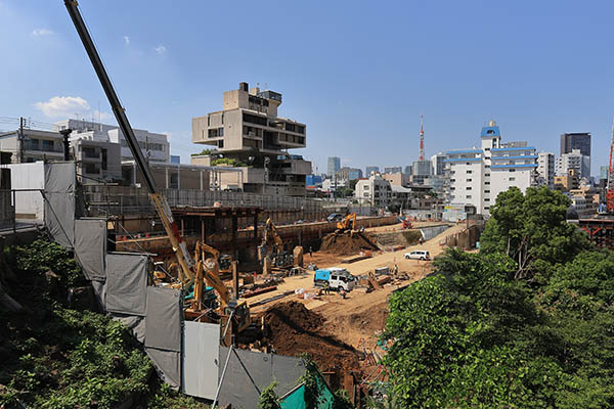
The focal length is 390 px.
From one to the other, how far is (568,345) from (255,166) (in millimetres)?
67446

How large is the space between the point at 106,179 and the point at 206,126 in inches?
1341

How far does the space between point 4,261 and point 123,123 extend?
7022mm

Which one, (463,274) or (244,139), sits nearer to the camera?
(463,274)

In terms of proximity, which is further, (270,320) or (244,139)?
(244,139)

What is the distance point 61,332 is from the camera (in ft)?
40.5

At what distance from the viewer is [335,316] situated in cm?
2341

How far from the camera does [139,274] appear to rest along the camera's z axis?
1408 centimetres

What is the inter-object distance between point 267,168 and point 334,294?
169 feet

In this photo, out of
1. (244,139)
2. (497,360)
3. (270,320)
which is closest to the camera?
(497,360)

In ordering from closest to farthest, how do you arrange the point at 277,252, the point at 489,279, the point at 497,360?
1. the point at 497,360
2. the point at 489,279
3. the point at 277,252

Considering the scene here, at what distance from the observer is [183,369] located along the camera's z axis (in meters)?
12.6

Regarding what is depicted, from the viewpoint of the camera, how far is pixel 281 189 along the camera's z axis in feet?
260

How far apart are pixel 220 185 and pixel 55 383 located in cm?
5953

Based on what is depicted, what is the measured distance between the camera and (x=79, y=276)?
50.0 feet

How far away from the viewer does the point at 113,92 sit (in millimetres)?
16672

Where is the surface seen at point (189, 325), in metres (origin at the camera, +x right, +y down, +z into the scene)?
(-3.82, 3.95, 12.57)

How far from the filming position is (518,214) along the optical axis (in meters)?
30.2

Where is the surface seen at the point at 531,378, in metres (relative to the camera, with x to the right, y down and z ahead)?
(6.24, 4.85, 10.72)

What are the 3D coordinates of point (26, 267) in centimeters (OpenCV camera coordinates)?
(-1039, 233, 1427)

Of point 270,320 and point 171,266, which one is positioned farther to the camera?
point 171,266

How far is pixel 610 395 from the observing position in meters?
9.55

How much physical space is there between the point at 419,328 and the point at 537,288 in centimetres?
1931
